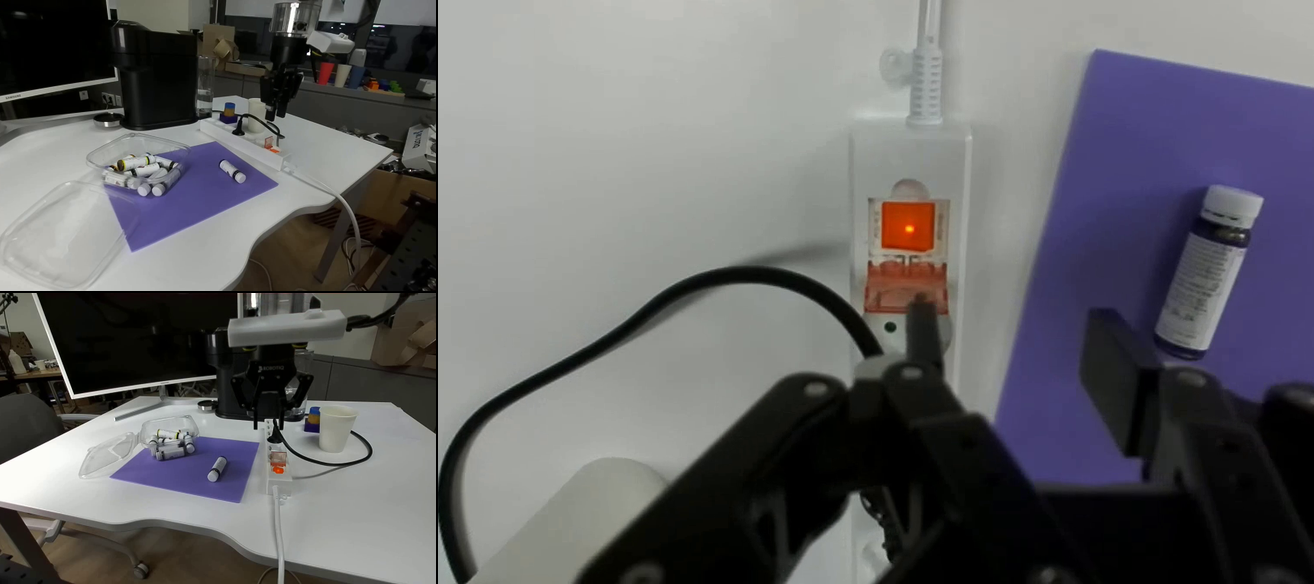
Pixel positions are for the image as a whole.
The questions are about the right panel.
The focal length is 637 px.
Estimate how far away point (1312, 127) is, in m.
0.28
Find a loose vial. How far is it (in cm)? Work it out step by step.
Position in the image: (1202, 283)
Opposite edges: (1177, 354), (1237, 188)
Span in the image = sqrt((1237 - 1177)**2 + (354 - 188)**2) = 177 px
Actual span ~ 7.9 cm
Distance = focal length * actual span / span in the image = 637 * 7.9 / 177 = 28.4 cm
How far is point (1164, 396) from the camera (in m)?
0.12
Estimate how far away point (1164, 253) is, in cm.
30.3
